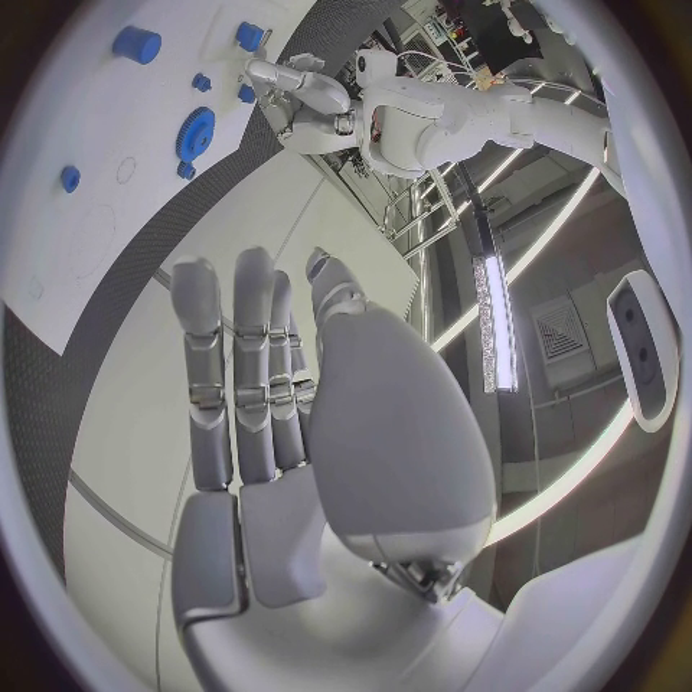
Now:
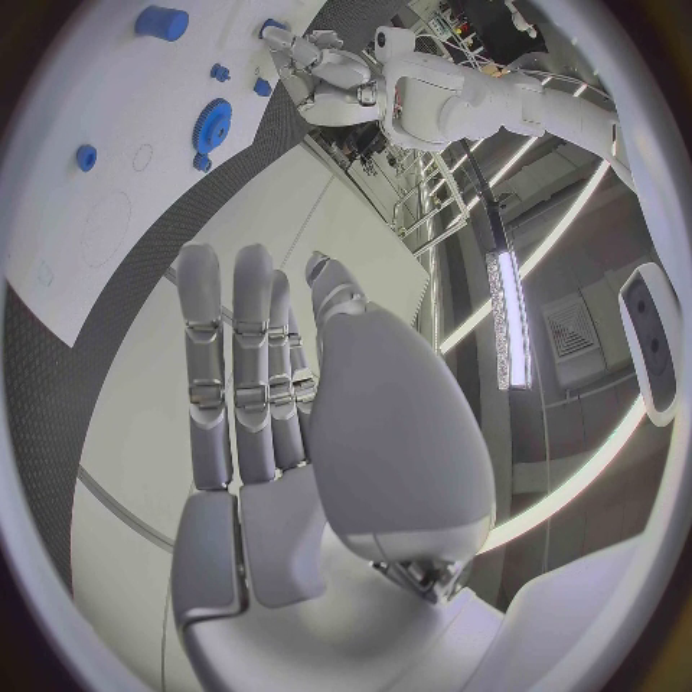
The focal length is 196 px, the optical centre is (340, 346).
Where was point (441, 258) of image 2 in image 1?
[432, 261]
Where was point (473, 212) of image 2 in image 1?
[463, 216]
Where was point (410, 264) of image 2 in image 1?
[400, 267]
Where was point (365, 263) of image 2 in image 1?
[354, 265]
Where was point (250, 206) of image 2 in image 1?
[239, 208]
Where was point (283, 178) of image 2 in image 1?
[273, 179]
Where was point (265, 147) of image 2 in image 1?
[253, 151]
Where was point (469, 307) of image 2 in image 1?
[458, 309]
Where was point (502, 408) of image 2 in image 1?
[490, 409]
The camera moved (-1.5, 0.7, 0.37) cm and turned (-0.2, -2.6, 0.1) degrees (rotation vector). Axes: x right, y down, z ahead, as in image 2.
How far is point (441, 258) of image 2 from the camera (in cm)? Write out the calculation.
Same point in image 1: (432, 261)
Lens distortion: too large to triangulate
Estimated depth ≈ 308.9 cm
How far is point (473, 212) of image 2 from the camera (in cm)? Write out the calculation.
Same point in image 1: (463, 216)
Lens distortion: too large to triangulate
Estimated depth ≈ 271.9 cm
